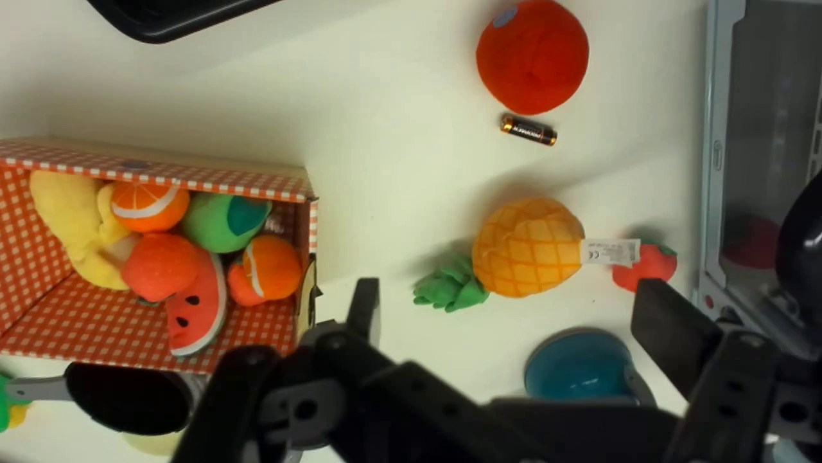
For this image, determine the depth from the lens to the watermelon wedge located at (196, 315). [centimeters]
40.8 centimeters

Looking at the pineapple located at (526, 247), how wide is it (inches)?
3.6 inches

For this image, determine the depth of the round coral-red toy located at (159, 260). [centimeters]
36.0 centimeters

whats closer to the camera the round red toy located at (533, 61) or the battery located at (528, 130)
The round red toy

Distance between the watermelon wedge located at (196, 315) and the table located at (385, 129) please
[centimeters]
23.1 centimeters

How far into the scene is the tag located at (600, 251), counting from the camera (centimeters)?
39.7 centimeters

